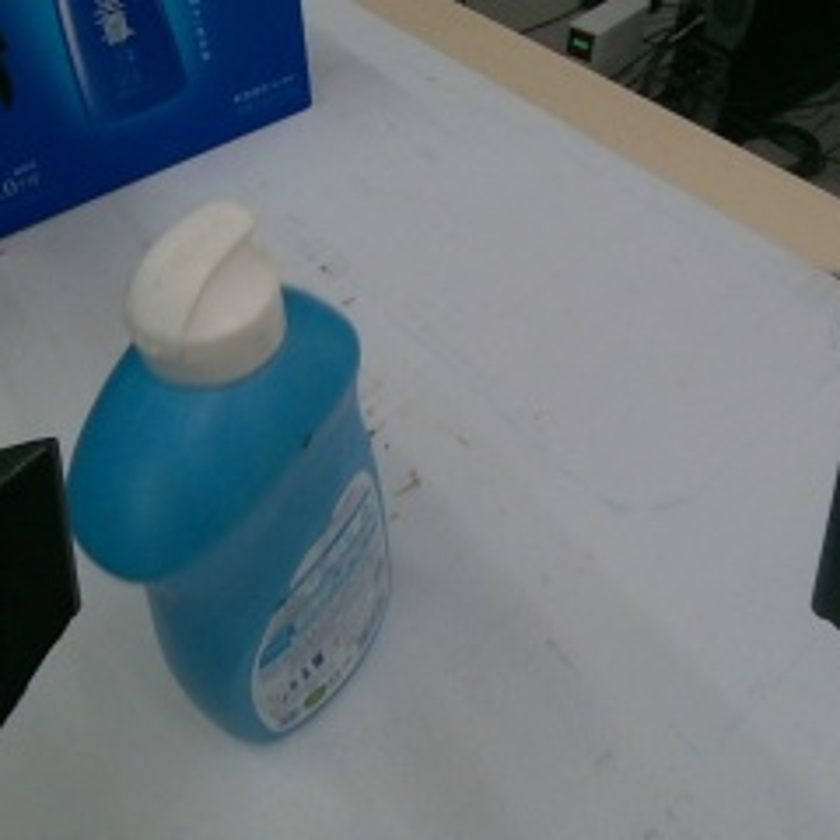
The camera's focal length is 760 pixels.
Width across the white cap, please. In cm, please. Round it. Something like 4cm.
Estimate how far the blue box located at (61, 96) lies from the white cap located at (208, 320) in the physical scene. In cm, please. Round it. My estimate is 35cm.
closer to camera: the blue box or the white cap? Going with the white cap.
